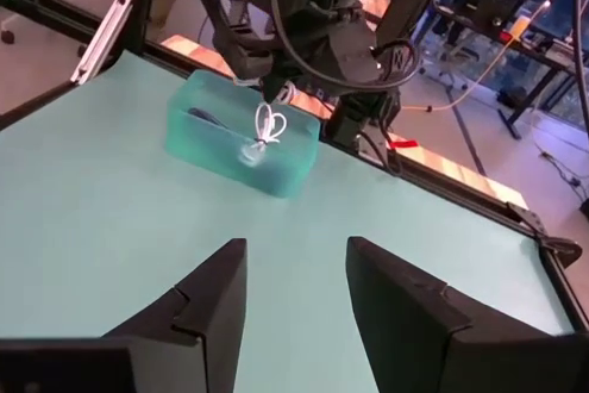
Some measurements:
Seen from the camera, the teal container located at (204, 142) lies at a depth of 18 inches.
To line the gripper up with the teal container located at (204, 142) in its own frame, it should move 3 inches to the left and 2 inches down.
